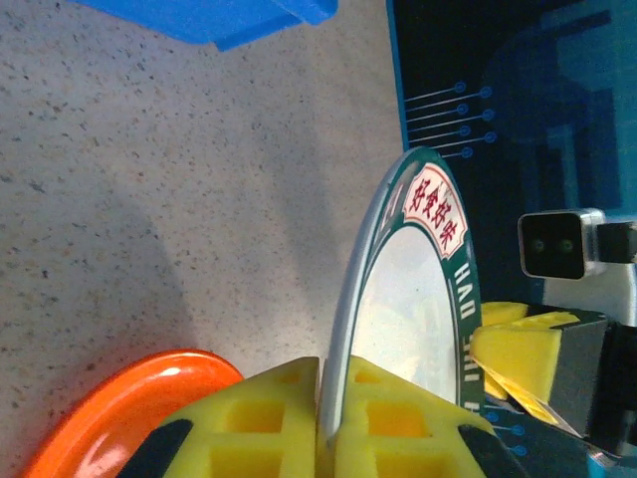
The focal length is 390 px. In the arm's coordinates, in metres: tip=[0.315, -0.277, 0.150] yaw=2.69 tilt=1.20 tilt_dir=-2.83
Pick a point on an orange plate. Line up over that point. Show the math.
Orange plate: at (96, 440)
Spot straight below the gripper: (30, 355)
Error right in the image ≈ 0.030 m
Error up in the image ≈ -0.038 m
Image right, in the arm's axes = (cos(yaw), sin(yaw)) = (cos(2.69), sin(2.69)) = (-0.900, 0.436)
Image up, in the arm's axes = (-sin(yaw), cos(yaw)) = (-0.436, -0.900)
Move = error right × image right + error up × image up = 0.030 × (-0.900, 0.436) + (-0.038) × (-0.436, -0.900) = (-0.010, 0.047) m
Target = tip + move = (0.315, -0.277) + (-0.010, 0.047) = (0.305, -0.230) m
Distance to move = √((-0.010)² + 0.047²) = 0.048 m
Already lined up (within 0.02 m)? 0.048 ≥ 0.02, so no
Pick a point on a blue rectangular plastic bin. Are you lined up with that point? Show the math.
Blue rectangular plastic bin: at (229, 24)
Spot straight below the gripper: (30, 355)
Error right in the image ≈ 0.050 m
Error up in the image ≈ 0.180 m
Image right, in the arm's axes = (cos(yaw), sin(yaw)) = (cos(2.69), sin(2.69)) = (-0.900, 0.436)
Image up, in the arm's axes = (-sin(yaw), cos(yaw)) = (-0.436, -0.900)
Move = error right × image right + error up × image up = 0.050 × (-0.900, 0.436) + 0.180 × (-0.436, -0.900) = (-0.123, -0.140) m
Target = tip + move = (0.315, -0.277) + (-0.123, -0.140) = (0.192, -0.417) m
Distance to move = √((-0.123)² + (-0.140)²) = 0.186 m
Lined up (within 0.02 m)? 0.186 ≥ 0.02, so no
